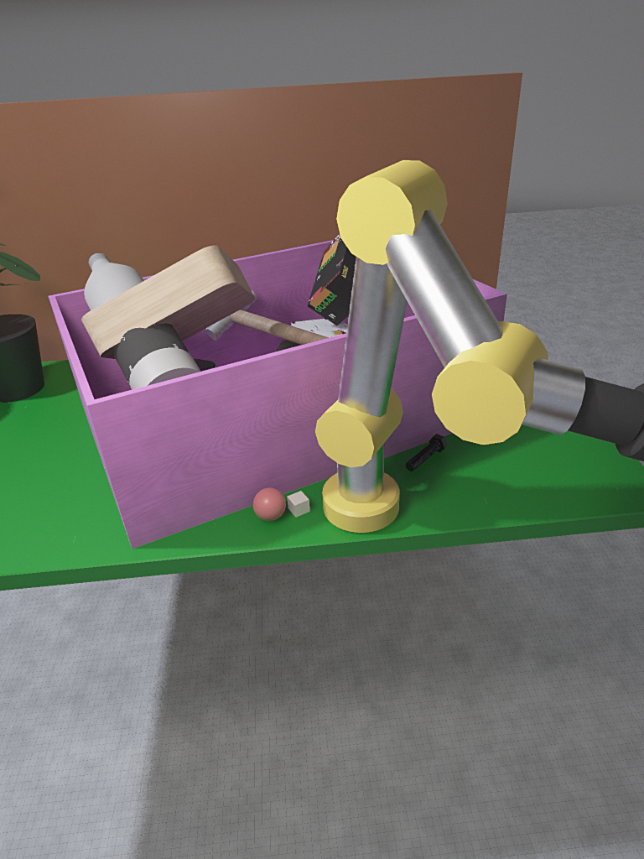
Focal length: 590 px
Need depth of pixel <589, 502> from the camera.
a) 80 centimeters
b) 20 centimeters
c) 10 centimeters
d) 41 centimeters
a
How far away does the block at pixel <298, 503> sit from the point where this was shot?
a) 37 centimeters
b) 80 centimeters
b
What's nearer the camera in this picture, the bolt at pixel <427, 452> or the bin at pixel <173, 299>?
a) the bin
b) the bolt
a
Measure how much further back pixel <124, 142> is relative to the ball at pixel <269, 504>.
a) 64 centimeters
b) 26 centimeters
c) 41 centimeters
c
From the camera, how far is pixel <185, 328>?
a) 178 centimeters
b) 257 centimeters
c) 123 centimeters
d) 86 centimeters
d
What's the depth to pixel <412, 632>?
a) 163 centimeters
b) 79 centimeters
a
